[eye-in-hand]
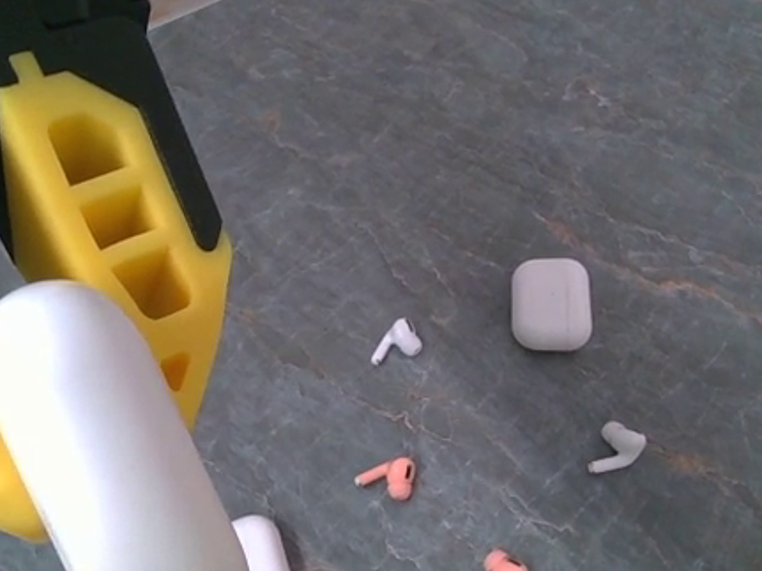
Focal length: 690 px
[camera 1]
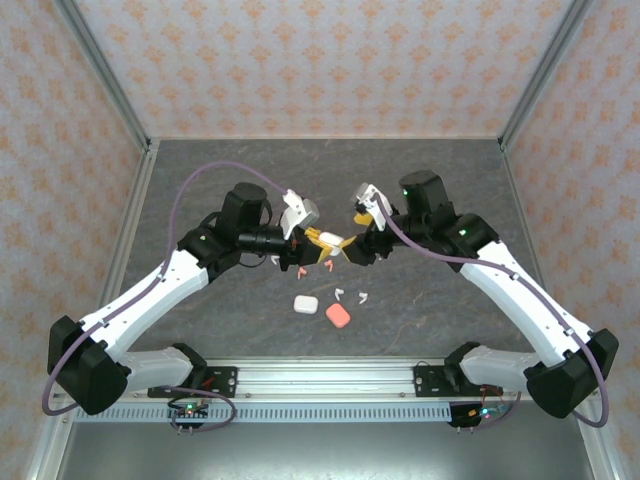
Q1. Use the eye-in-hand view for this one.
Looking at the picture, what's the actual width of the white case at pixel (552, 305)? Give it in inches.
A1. Roughly 1.8 inches

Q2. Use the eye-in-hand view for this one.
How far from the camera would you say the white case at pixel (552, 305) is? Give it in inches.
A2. Roughly 15.6 inches

